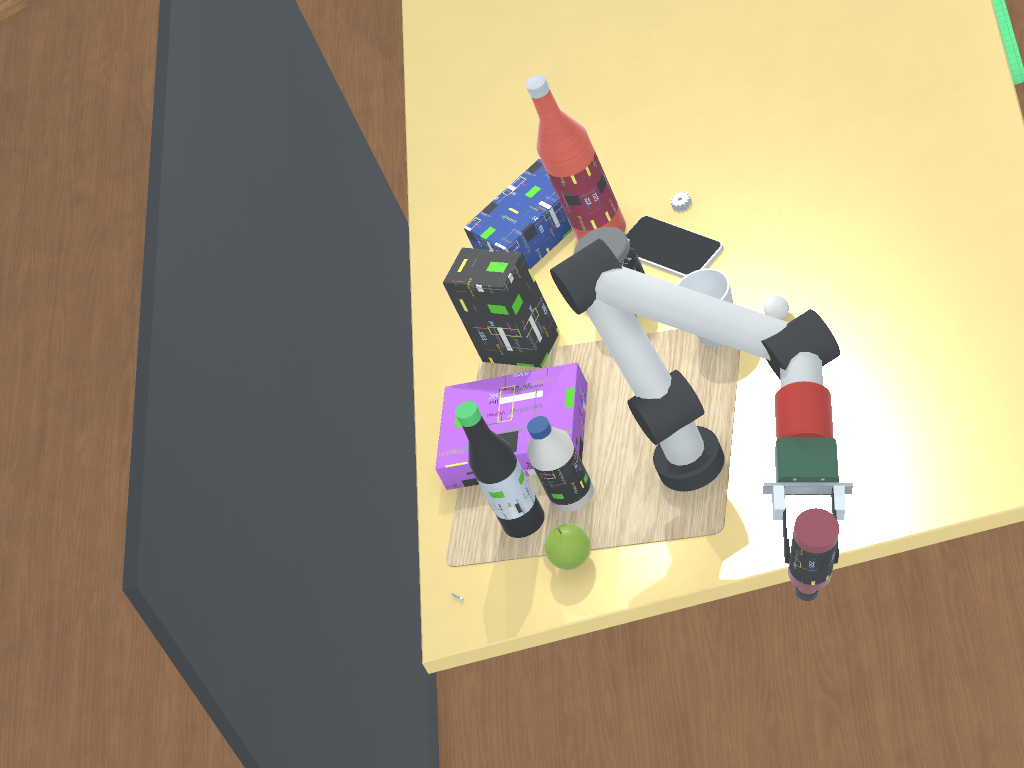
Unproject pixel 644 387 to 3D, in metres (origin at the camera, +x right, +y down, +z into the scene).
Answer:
(0.172, 0.005, 3.784)

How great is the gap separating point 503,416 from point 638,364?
12.14 inches

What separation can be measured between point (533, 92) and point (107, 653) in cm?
169.0

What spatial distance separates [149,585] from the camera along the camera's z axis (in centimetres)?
372.8

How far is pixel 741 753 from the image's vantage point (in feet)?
15.271

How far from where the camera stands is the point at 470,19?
4.729 meters

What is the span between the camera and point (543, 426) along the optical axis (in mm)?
3836

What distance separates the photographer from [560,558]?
3815 millimetres

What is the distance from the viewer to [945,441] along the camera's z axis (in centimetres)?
378.4

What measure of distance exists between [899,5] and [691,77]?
1.088 feet

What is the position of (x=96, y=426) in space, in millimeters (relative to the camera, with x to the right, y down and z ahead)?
(-815, 83, 5712)

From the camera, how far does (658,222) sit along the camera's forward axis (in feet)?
13.906

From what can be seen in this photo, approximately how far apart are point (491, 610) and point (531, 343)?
434mm

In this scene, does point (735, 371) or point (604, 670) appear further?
point (604, 670)

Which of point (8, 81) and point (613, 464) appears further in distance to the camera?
point (8, 81)

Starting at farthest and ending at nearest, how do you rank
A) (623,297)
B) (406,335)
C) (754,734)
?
1. (406,335)
2. (754,734)
3. (623,297)

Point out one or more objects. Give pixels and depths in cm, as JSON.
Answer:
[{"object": "box", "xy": [522, 218], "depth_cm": 425.6}]

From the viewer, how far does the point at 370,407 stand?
5.036 meters
